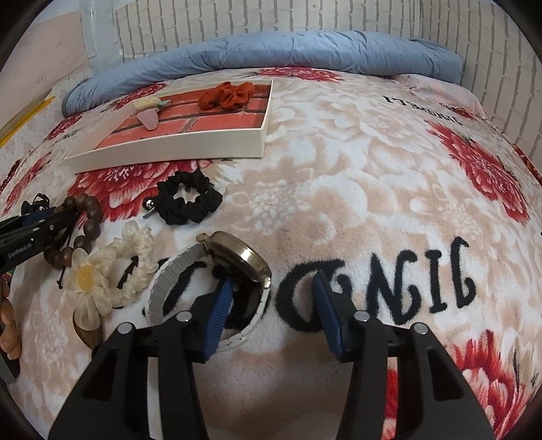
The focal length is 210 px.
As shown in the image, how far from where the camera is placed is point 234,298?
11.6 centimetres

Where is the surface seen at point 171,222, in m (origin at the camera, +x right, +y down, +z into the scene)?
(-0.079, 0.001, 0.152)

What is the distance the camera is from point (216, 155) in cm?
21.0

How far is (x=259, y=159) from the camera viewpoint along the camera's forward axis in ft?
0.687

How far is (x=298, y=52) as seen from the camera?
0.546 metres

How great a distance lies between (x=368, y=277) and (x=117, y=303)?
0.159 m

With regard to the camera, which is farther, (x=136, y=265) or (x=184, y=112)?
(x=184, y=112)

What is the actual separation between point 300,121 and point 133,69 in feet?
2.914

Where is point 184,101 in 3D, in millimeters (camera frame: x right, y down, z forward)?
(-184, -255, 358)

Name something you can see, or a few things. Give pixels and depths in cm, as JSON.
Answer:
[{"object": "watch", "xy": [237, 259], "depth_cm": 10.3}]

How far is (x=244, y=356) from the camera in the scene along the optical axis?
0.092m

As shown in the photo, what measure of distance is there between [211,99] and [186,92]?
0.117m

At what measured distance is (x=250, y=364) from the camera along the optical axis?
0.089 metres

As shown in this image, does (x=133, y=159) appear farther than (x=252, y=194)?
Yes

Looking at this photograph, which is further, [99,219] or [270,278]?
[99,219]

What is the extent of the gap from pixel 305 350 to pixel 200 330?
0.186 ft

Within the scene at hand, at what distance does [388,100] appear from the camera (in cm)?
37.0

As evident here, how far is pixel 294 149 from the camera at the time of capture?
0.213m
